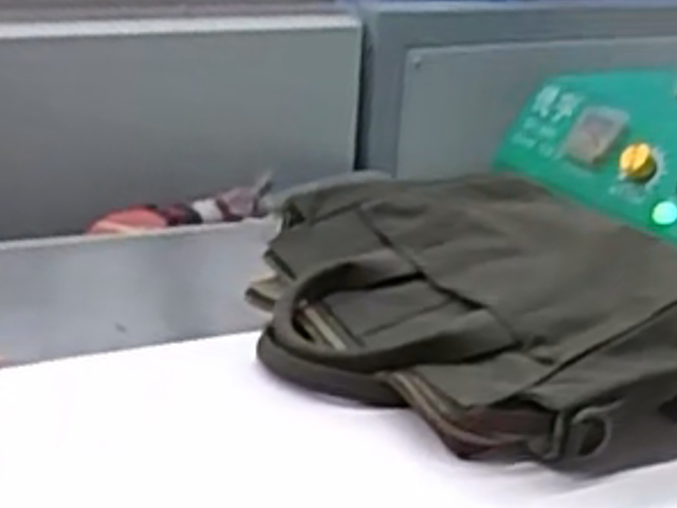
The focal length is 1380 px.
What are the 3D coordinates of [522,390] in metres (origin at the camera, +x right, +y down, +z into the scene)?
(0.095, 0.070, 0.703)

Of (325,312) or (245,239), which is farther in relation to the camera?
(245,239)

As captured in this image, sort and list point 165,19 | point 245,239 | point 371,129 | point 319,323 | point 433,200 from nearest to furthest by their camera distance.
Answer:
point 319,323 → point 433,200 → point 245,239 → point 165,19 → point 371,129

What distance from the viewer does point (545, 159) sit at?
132.0 centimetres

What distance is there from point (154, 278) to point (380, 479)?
28.3cm

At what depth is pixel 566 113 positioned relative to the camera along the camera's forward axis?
1.341 m

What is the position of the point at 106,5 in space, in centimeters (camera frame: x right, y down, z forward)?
(-21.2, -22.8, 132.0)

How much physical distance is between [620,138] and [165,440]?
703mm

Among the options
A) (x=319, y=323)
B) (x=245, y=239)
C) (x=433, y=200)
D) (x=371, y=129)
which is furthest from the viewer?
(x=371, y=129)

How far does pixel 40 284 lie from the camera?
911 mm

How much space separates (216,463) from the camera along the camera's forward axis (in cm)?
69.7

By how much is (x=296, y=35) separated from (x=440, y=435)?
703 millimetres

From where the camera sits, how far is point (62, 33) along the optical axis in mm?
1238

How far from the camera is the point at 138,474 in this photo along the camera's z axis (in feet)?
2.305

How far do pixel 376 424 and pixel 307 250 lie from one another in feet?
0.568

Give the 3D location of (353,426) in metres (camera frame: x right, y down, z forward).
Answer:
(0.008, 0.089, 0.712)

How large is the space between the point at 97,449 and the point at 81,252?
0.282 metres

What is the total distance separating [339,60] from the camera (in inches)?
51.43

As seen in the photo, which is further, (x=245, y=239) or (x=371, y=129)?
(x=371, y=129)

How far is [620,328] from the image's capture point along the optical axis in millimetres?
732

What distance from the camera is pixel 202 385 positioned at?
28.97 inches

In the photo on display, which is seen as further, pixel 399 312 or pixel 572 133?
pixel 572 133

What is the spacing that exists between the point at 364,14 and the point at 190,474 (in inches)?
33.73
